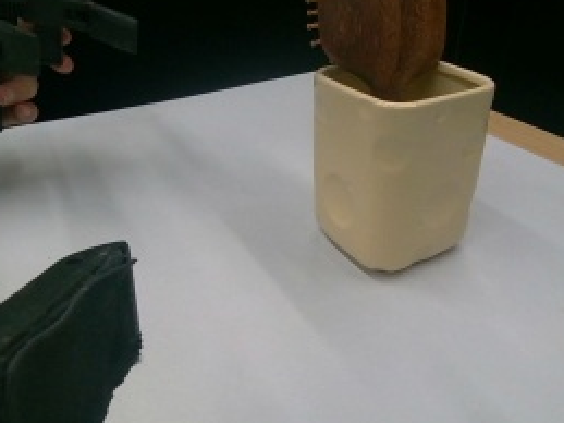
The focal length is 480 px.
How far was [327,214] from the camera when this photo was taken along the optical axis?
0.304 meters

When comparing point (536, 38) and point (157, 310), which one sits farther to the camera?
point (536, 38)

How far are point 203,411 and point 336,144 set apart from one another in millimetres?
155

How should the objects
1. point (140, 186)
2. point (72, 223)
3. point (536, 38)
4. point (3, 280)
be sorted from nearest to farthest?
point (3, 280) < point (72, 223) < point (140, 186) < point (536, 38)

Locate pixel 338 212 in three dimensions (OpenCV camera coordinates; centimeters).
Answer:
(3.5, 0.1, 29.0)

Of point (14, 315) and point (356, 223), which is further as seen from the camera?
point (356, 223)

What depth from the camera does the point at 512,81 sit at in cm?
142.1

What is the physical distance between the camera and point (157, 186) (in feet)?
1.310

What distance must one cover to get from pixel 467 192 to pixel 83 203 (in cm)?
28.4

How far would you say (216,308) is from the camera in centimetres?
27.3

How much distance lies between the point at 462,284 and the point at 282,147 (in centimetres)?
23.0

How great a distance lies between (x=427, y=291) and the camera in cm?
27.5

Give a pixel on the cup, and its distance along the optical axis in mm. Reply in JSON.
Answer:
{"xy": [399, 164], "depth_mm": 241}

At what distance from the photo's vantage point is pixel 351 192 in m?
0.269

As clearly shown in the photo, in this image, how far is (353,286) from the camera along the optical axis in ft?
0.922

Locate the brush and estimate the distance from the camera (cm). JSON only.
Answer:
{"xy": [382, 22], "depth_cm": 25.4}

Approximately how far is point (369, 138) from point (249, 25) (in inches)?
27.26

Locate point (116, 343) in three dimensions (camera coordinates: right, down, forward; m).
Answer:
(-0.028, 0.022, 0.082)

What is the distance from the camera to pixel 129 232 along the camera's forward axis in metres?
0.344
